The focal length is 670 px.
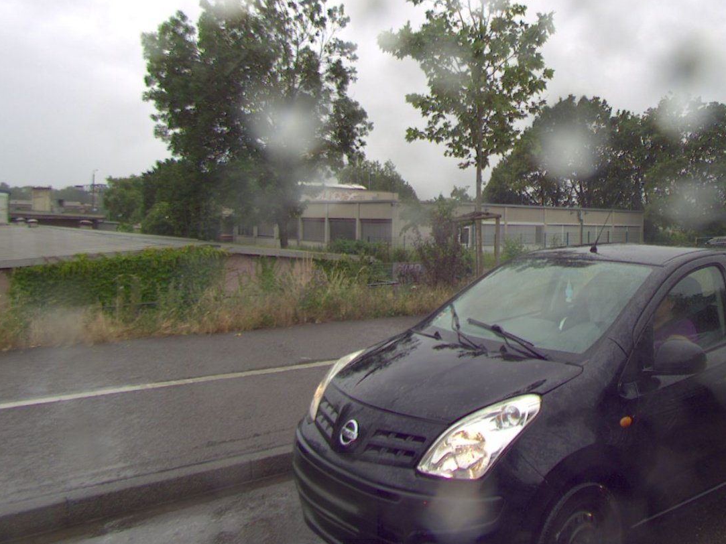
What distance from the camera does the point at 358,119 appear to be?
38.0 meters

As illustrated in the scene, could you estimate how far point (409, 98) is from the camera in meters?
13.2

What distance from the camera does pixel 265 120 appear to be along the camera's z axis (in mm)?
34834

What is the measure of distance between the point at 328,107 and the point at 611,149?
132 feet

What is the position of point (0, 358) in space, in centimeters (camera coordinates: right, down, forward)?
(-349, 80, 717)

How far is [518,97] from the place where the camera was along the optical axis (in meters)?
12.5

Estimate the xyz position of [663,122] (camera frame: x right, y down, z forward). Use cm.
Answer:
(2866, -1370, 5961)

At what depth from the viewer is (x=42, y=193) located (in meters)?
60.7

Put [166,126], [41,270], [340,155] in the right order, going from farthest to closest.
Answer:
[340,155], [166,126], [41,270]

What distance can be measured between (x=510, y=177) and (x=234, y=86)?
47852 millimetres

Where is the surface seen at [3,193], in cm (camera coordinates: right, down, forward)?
(-2531, -549, 5158)

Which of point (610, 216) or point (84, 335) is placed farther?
point (610, 216)

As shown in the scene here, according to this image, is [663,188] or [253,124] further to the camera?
[663,188]

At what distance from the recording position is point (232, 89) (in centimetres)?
3185

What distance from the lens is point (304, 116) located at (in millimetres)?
36077

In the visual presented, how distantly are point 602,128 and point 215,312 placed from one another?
66652mm

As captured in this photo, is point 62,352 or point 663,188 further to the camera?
point 663,188

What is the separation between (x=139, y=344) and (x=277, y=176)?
28.8 meters

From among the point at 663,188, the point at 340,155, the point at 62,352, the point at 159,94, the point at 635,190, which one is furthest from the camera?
the point at 635,190

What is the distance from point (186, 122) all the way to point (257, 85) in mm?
5405

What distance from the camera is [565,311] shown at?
441cm

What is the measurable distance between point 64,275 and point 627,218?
54.4 metres

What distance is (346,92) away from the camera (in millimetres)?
38050
